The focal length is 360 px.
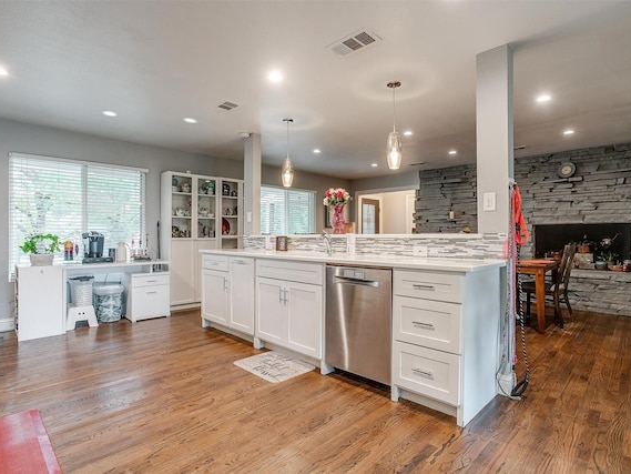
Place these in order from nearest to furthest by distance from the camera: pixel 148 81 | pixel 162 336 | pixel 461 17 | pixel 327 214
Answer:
pixel 461 17 < pixel 148 81 < pixel 162 336 < pixel 327 214

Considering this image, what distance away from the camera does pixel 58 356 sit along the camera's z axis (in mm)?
3327

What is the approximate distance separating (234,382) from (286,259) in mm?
1067

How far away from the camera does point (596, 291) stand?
17.1 ft

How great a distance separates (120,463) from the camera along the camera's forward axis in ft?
5.86

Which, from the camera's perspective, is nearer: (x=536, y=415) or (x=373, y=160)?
(x=536, y=415)

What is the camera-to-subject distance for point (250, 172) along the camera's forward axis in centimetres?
491

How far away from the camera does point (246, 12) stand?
2185 mm

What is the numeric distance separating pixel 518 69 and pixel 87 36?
326 centimetres

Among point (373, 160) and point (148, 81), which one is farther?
point (373, 160)

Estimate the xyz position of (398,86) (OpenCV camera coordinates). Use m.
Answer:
(0.76, -1.37, 3.23)

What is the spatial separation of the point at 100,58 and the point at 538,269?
4.77 metres

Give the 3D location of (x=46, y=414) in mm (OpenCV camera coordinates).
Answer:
(-1682, 1109, 2260)

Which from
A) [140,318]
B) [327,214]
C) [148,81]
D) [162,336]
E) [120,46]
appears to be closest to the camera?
[120,46]

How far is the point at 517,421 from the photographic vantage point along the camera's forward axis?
7.13ft

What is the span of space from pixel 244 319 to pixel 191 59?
7.88ft

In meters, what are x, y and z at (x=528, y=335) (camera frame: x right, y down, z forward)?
(2.43, 1.13, 4.01)

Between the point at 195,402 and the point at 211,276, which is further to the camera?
the point at 211,276

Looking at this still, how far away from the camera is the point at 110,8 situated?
217 centimetres

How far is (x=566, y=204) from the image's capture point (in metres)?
5.65

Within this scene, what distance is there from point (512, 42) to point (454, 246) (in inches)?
59.0

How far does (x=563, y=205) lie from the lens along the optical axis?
18.6 feet

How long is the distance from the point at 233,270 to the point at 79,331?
208 centimetres
